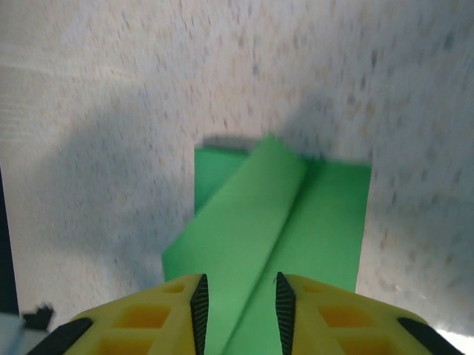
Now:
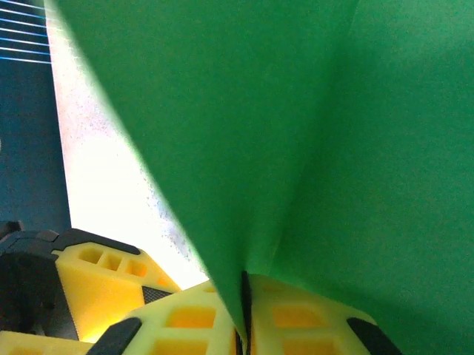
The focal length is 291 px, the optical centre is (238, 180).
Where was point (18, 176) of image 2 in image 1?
out of view
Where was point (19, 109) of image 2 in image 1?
out of view
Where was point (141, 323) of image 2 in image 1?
on the gripper
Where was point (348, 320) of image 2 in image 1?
on the gripper
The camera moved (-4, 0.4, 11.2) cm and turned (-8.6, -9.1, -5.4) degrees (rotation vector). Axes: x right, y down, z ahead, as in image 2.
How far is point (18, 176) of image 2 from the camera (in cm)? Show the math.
Match in image 1: out of view, so can't triangulate
Depth ≈ 57.5 cm
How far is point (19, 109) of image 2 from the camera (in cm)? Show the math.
Match in image 1: out of view, so can't triangulate
Depth ≈ 57.3 cm
